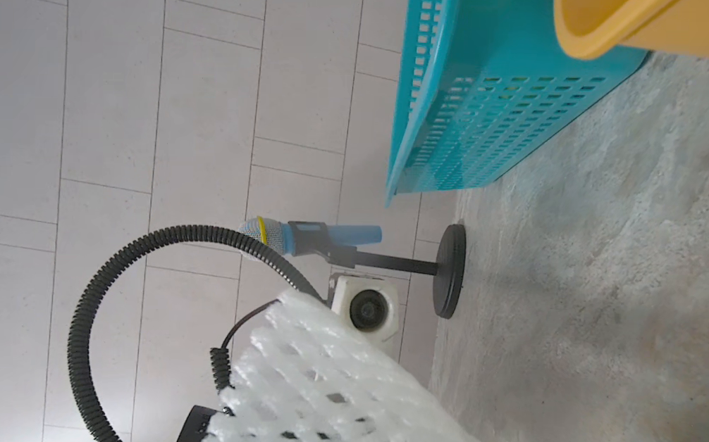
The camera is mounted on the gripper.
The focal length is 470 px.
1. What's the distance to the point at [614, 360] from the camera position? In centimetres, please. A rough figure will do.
around 20 cm
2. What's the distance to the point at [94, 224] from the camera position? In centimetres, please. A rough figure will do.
around 78 cm
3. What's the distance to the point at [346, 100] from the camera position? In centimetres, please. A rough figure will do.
around 77 cm
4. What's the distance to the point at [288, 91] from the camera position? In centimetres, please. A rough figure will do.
around 77 cm
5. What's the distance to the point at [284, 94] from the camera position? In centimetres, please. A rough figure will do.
around 77 cm
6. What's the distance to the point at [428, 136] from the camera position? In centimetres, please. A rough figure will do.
around 30 cm
